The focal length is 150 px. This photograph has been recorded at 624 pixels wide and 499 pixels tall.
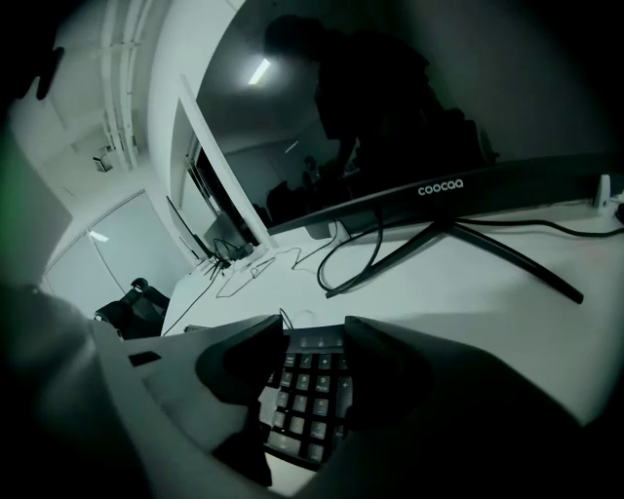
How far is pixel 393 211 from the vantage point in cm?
24.3

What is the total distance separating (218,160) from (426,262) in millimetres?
849

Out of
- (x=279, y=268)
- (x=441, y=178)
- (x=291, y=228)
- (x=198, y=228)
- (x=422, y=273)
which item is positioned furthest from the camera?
(x=198, y=228)

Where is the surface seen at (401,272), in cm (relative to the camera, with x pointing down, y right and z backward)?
(4.0, 12.9, -19.3)

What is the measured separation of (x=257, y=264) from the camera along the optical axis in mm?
547

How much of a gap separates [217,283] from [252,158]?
610mm

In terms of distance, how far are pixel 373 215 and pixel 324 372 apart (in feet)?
0.877

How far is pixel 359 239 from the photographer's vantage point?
0.325 meters

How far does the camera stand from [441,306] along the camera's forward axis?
4.84 inches

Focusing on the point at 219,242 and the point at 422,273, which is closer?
the point at 422,273

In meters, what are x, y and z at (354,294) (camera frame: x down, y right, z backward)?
(0.073, 0.062, -0.207)

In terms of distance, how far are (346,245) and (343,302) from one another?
0.523 ft

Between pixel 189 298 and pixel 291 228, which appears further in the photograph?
pixel 189 298

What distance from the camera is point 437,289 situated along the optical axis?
0.140 m

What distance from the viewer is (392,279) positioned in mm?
192

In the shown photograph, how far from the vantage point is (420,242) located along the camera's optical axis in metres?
0.193

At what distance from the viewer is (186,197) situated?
1.569 metres

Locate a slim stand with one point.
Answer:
(469, 240)
